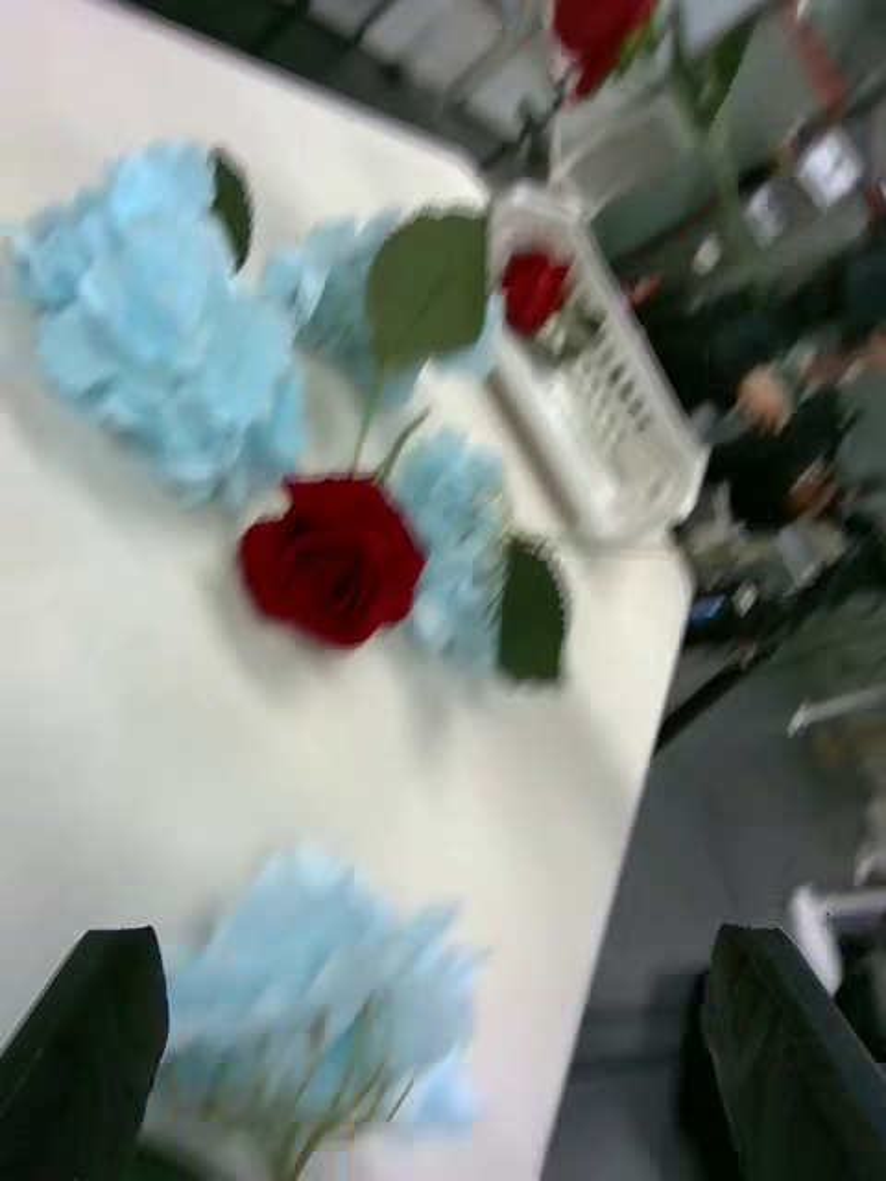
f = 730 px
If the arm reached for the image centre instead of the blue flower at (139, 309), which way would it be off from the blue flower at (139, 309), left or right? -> Right.
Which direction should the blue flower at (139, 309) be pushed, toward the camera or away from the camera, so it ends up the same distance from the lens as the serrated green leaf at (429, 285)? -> Away from the camera.
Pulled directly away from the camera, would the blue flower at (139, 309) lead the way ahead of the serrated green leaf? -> No.
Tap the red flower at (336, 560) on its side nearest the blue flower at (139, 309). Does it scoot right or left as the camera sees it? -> Right.
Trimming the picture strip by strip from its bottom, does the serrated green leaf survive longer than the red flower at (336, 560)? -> Yes.
